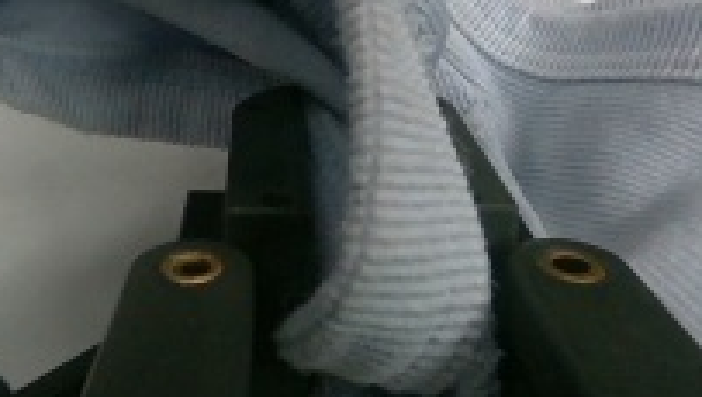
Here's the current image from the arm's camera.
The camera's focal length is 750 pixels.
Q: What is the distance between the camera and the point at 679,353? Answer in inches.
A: ~2.7 in
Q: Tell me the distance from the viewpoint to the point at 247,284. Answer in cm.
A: ~7.3 cm
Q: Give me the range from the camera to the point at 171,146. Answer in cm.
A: ~18.4 cm
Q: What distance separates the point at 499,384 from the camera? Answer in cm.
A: ~8.0 cm
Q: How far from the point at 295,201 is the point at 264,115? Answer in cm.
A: ~2.3 cm
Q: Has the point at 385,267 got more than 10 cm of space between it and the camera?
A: no
